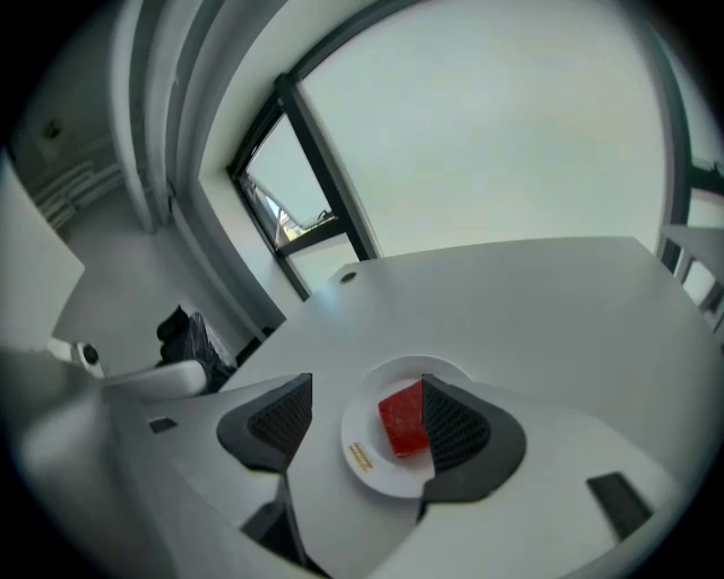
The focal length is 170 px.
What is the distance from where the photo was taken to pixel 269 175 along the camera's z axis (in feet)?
3.301

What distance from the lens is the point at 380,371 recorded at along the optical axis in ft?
0.597

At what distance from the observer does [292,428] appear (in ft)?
0.219

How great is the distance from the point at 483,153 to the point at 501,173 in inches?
3.62

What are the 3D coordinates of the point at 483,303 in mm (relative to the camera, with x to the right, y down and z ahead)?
(158, 20, 199)

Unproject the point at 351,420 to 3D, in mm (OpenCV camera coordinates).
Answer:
(-13, 133, 148)

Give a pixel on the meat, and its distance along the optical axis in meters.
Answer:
(401,421), 0.133 meters

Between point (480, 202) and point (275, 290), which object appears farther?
point (275, 290)

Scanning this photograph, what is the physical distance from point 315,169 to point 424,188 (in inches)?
19.60

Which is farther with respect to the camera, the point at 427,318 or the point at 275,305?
the point at 275,305

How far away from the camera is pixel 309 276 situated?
140.6cm

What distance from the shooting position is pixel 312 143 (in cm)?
59.7

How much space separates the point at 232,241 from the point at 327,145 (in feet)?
3.145

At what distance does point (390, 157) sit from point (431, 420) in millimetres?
778

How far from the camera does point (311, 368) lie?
246 mm

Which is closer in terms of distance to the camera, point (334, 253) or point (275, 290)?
point (334, 253)

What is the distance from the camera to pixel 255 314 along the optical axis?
5.700 ft

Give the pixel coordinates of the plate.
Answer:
(368, 466)

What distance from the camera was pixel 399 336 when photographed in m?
0.225
